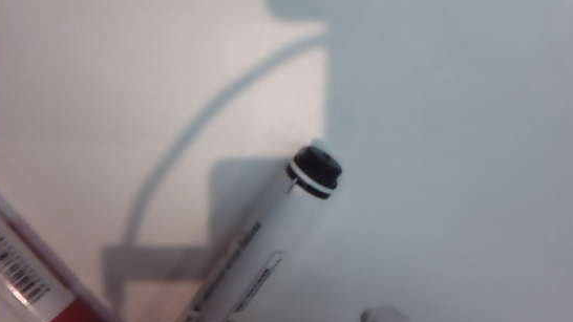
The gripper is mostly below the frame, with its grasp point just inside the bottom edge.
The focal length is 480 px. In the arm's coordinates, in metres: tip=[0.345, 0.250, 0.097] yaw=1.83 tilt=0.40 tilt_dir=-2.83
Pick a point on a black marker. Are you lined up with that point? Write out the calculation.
Black marker: pixel (262, 264)
Going straight down, the gripper lands at: (308, 226)
Offset right in the picture ~ -0.013 m
Offset up in the picture ~ -0.010 m
Picture right, in the arm's axes = (cos(yaw), sin(yaw)) = (cos(1.83), sin(1.83)) = (-0.256, 0.967)
Picture up, in the arm's axes = (-sin(yaw), cos(yaw)) = (-0.967, -0.256)
Move = offset right * picture right + offset up * picture up = -0.013 * (-0.256, 0.967) + (-0.010) * (-0.967, -0.256) = (0.013, -0.010) m
Target = tip + move = (0.345, 0.250) + (0.013, -0.010) = (0.358, 0.240) m
Length of the move = sqrt(0.013**2 + (-0.010)**2) = 0.016 m
Lined up (within 0.02 m)? 0.016 < 0.02, so yes
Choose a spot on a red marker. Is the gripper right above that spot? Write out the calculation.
Red marker: pixel (42, 301)
Going straight down, the gripper lands at: (308, 226)
Offset right in the picture ~ -0.082 m
Offset up in the picture ~ -0.025 m
Picture right, in the arm's axes = (cos(yaw), sin(yaw)) = (cos(1.83), sin(1.83)) = (-0.256, 0.967)
Picture up, in the arm's axes = (-sin(yaw), cos(yaw)) = (-0.967, -0.256)
Move = offset right * picture right + offset up * picture up = -0.082 * (-0.256, 0.967) + (-0.025) * (-0.967, -0.256) = (0.045, -0.073) m
Target = tip + move = (0.345, 0.250) + (0.045, -0.073) = (0.390, 0.177) m
Length of the move = sqrt(0.045**2 + (-0.073)**2) = 0.086 m
Lined up (within 0.02 m)? 0.086 >= 0.02, so no
